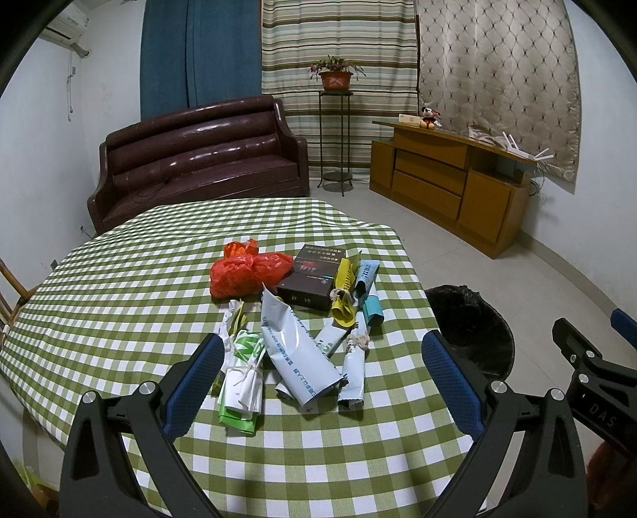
- farther from viewpoint the bin at [469, 327] vs the dark box at [318, 279]: the bin
- more distant: the brown sofa at [199, 159] or the wooden cabinet at [445, 183]: the brown sofa
- 3D dist the wooden cabinet at [445, 183] to the dark box at [318, 279]: 155.0 cm
- the green checked table at [119, 287] z-depth: 28.3 cm
- depth margin the yellow wrapper at [344, 307] over the green-white tied wrapper at [243, 379]: 6.7 cm
- lens-to-surface at [225, 414] distance: 14.3 cm
- the pale blue-grey pouch at [294, 351] z distance from camera: 17.5 cm
- closer: the plant stand at [342, 177] or the red plastic bag at [247, 273]: the red plastic bag
